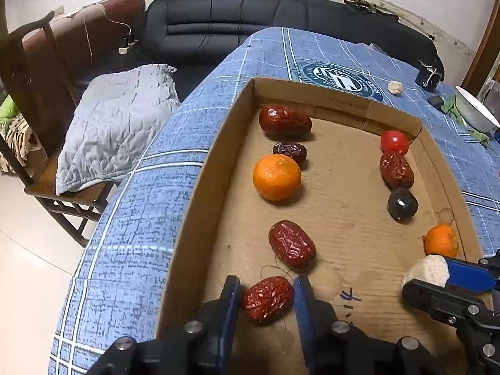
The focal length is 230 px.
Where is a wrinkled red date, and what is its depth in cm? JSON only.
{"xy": [267, 299], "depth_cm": 10.9}
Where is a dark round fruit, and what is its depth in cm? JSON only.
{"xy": [402, 204], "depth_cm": 15.4}
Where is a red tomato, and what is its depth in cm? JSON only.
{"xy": [395, 142], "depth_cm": 19.2}
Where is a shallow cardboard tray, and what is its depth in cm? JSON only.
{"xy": [208, 173], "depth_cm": 13.2}
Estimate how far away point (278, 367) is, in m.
0.10
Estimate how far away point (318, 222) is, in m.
0.15
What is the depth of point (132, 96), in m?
0.53
